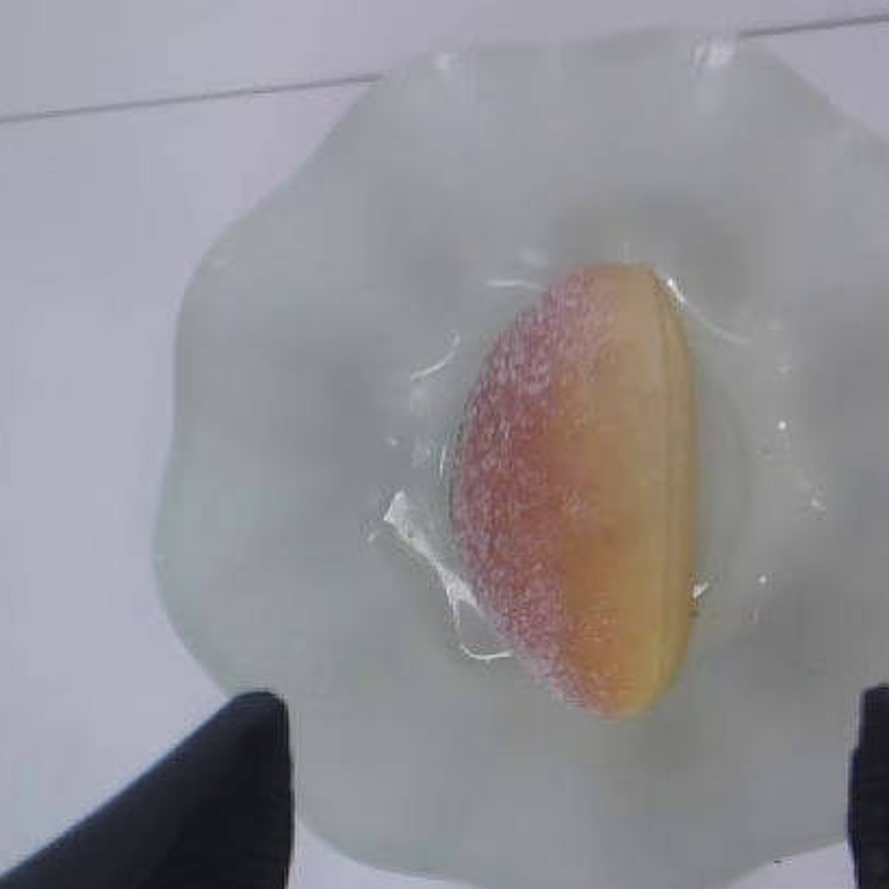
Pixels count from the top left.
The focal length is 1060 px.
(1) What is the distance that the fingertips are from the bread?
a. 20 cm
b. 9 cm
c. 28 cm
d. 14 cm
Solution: d
